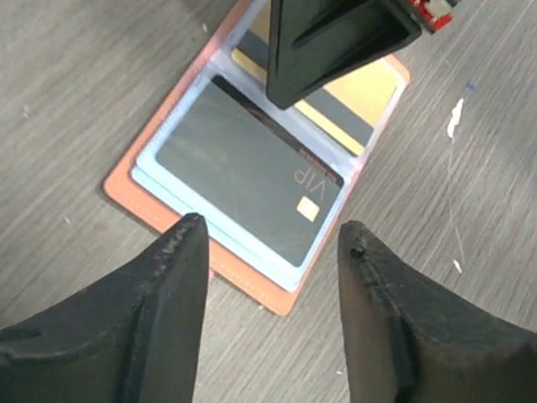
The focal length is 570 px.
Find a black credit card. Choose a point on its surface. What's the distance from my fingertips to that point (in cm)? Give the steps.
Where the fingertips would meet: pixel (270, 230), depth ≈ 14.9 cm
Black credit card: pixel (232, 154), depth ≈ 27.3 cm
Forward = object depth - fingertip depth = 27.3 - 14.9 = 12.4 cm
Right of the fingertips ≈ -2.0 cm
Down from the fingertips ≈ -2.1 cm
Distance = sqrt(forward^2 + right^2 + down^2) = sqrt(12.4^2 + (-2.0)^2 + (-2.1)^2) = 12.7 cm
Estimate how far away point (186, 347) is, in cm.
11.1
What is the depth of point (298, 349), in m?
0.27
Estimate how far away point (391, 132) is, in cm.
32.3
